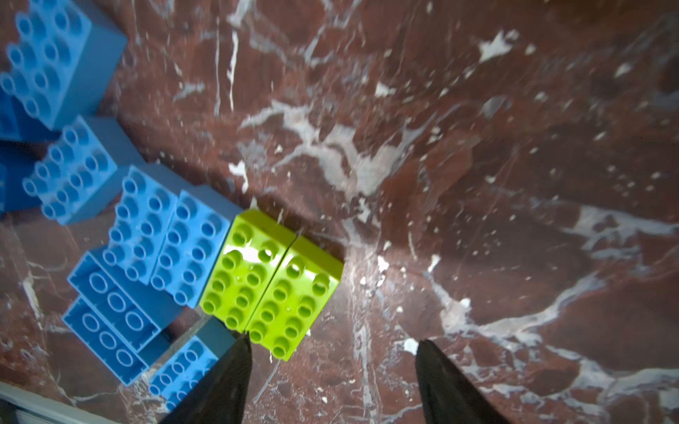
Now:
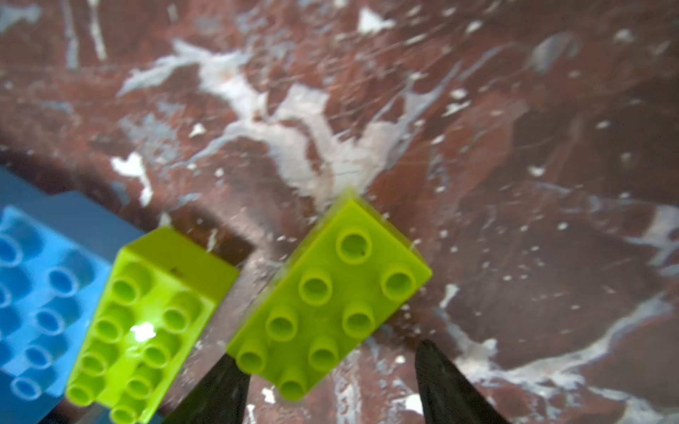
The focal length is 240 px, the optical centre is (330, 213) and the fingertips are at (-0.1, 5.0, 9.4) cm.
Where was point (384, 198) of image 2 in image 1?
[389, 193]
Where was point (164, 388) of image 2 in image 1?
[255, 303]
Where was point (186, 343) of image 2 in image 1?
[268, 273]
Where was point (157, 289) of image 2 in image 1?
[255, 239]
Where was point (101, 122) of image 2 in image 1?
[226, 144]
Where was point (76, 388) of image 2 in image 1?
[208, 302]
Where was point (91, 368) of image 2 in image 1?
[216, 289]
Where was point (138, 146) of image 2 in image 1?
[244, 158]
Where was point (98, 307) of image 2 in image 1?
[222, 249]
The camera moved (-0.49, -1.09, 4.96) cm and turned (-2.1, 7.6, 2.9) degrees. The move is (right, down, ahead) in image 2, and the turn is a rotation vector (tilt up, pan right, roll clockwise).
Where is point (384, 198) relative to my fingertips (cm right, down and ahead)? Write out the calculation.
Same point in image 1: (389, 193)
Lens distortion: small
Corrected for the turn = (389, 193) rotated by (2.1, -7.6, -2.9) degrees = (355, 183)
Parallax in x = 355 - 384 = -29 px
Pixels from centre = 355 - 330 = 25 px
Depth = (focal length * move right - pixels from centre * move ahead) / parallax = (240 * (-0.49) - 25 * 4.96) / (-29) = (-117.6 - 124) / (-29) = -241.6 / (-29) = 8.3 cm
Right of the camera = (x - centre x) * depth / focal length = (384 - 330) * 8.3 / 240 = 1.9 cm
Down from the camera = (y - centre y) * depth / focal length = (198 - 213) * 8.3 / 240 = -0.5 cm
Offset = (right, down, depth) - fingertips = (1.9, -0.5, 8.3) - (-0.1, 5.0, 9.4) = (2.0, -5.5, -1.1) cm
Is that point where the fingertips would close? no
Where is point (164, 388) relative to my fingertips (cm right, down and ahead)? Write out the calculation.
Same point in image 1: (255, 303)
Lens distortion: small
Corrected for the turn = (255, 303) rotated by (2.1, -7.6, -2.9) degrees = (224, 302)
Parallax in y = 302 - 388 = -86 px
Pixels from centre = 302 - 213 = 89 px
Depth = (focal length * move down - pixels from centre * move ahead) / parallax = (240 * (-1.09) - 89 * 4.96) / (-86) = (-261.6 - 441.44) / (-86) = -703.04 / (-86) = 8.2 cm
Right of the camera: about -5.7 cm
Down from the camera: about 5.6 cm
Offset = (right, down, depth) - fingertips = (-5.7, 5.6, 8.2) - (-0.1, 5.0, 9.4) = (-5.6, 0.6, -1.2) cm
Is that point where the fingertips would close? no
